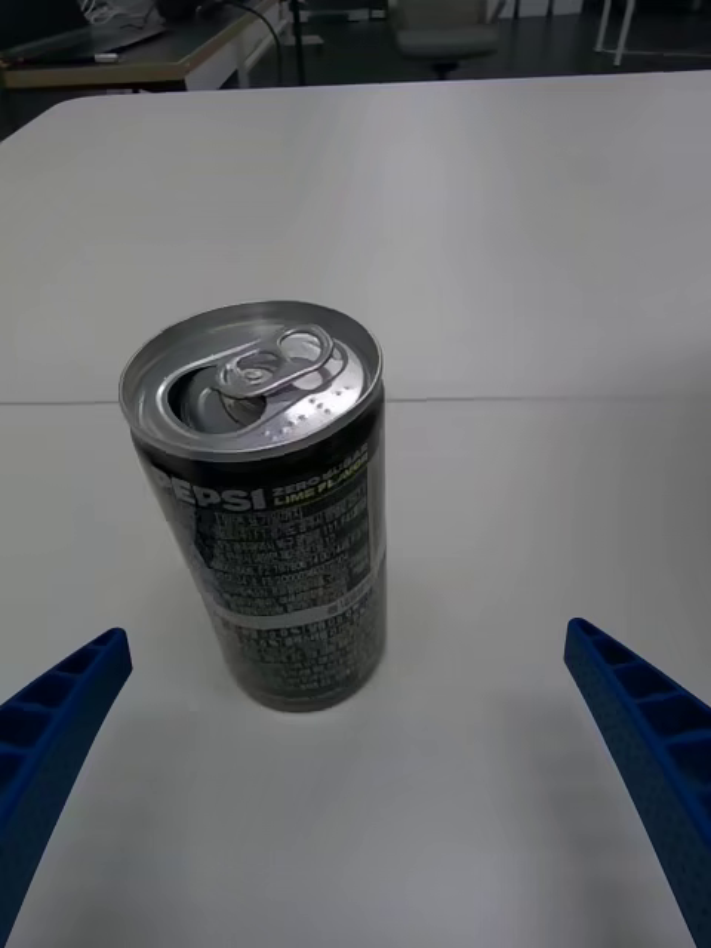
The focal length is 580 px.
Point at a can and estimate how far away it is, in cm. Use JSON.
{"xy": [267, 455], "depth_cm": 10.3}
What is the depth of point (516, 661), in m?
0.180
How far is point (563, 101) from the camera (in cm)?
63.4
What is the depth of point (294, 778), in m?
0.159
